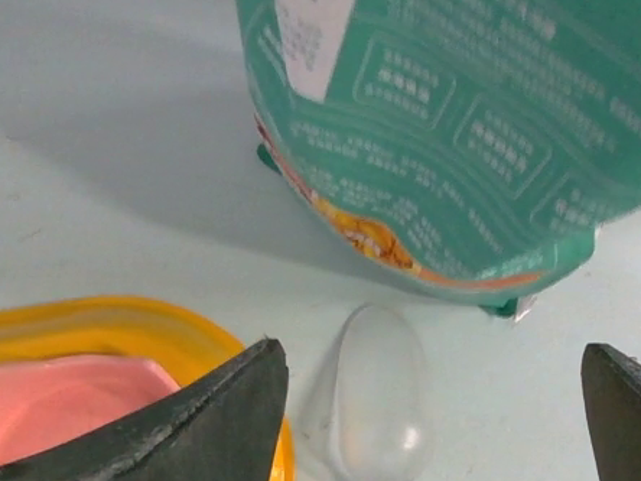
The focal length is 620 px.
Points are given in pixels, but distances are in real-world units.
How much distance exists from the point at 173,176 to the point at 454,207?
0.255 metres

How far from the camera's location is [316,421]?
395mm

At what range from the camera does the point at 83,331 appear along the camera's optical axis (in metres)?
0.369

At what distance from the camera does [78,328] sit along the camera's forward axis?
37.1 centimetres

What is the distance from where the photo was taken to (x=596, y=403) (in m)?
0.124

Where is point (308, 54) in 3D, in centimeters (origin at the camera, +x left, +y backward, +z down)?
(0.3, -21.3, -6.1)

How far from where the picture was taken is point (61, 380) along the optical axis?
0.359m

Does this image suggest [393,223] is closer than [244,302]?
Yes

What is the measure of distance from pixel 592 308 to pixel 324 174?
0.878 feet

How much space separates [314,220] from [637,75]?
0.970 feet

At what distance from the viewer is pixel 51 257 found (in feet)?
1.386

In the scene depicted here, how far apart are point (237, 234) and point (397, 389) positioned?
0.148 metres

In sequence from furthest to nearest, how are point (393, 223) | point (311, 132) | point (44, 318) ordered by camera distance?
point (44, 318) > point (393, 223) > point (311, 132)

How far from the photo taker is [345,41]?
8.11 inches

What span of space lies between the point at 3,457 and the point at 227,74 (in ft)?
0.916

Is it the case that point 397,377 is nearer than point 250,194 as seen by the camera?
Yes

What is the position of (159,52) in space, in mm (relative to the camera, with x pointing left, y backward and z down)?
(109, -473, -131)

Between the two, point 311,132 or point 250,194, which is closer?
point 311,132

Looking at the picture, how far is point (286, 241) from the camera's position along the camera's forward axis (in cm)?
43.2

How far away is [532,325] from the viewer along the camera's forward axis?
0.421 metres

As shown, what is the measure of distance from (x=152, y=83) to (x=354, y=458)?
290 mm

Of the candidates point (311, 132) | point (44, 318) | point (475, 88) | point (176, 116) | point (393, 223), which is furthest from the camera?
point (176, 116)

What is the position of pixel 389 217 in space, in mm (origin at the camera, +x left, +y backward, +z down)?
(-30, -268, -10)
